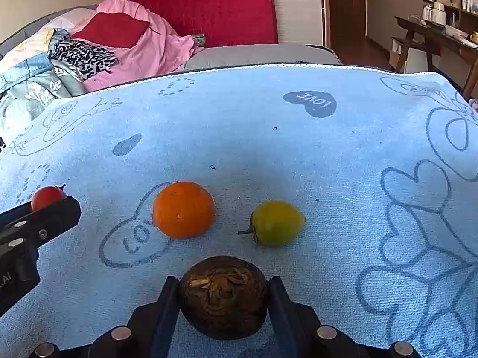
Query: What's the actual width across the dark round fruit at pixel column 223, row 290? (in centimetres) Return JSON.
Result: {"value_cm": 3.6}
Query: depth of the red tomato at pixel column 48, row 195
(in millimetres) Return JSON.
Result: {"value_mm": 135}
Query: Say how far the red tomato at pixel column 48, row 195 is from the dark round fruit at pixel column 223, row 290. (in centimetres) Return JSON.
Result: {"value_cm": 11.9}
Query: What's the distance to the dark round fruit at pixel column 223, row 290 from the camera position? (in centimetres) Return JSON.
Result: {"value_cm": 10.4}
